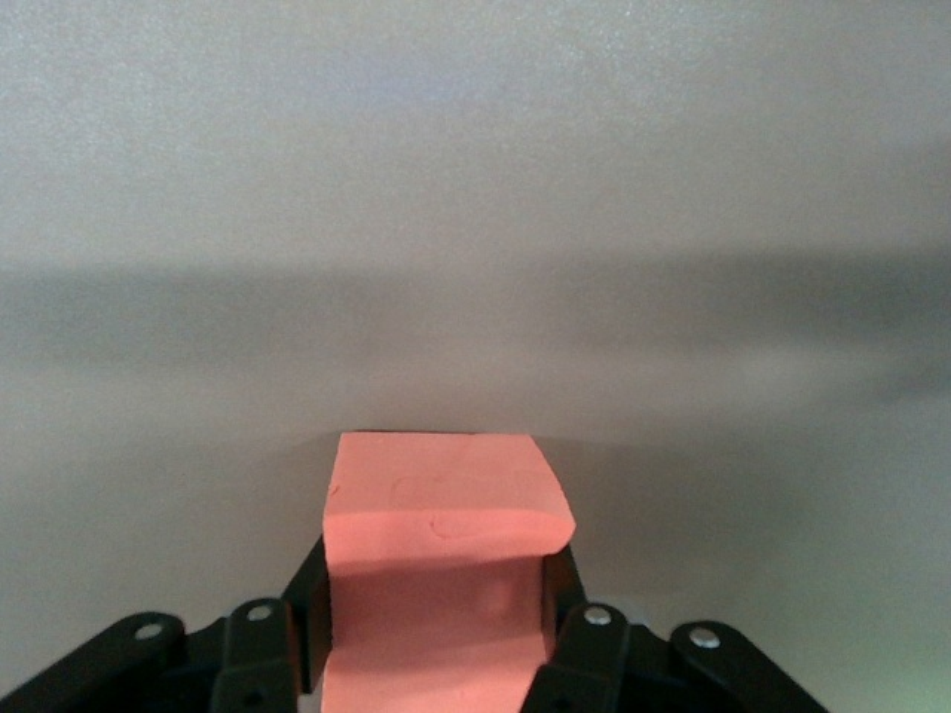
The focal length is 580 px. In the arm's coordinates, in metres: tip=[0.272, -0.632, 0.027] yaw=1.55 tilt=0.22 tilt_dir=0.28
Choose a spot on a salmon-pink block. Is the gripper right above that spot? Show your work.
Salmon-pink block: pixel (440, 574)
Spot straight below the gripper: (444, 580)
Offset right in the picture ≈ 0.000 m
Offset up in the picture ≈ 0.018 m
Picture right, in the arm's axes = (cos(yaw), sin(yaw)) = (cos(1.55), sin(1.55)) = (0.021, 1.000)
Picture up, in the arm's axes = (-sin(yaw), cos(yaw)) = (-1.000, 0.021)
Move = offset right × picture right + offset up × picture up = 0.000 × (0.021, 1.000) + 0.018 × (-1.000, 0.021) = (-0.018, 0.000) m
Target = tip + move = (0.272, -0.632) + (-0.018, 0.000) = (0.254, -0.632) m
Distance to move = √((-0.018)² + 0.000²) = 0.018 m
Lined up (within 0.02 m)? 0.018 < 0.02, so yes
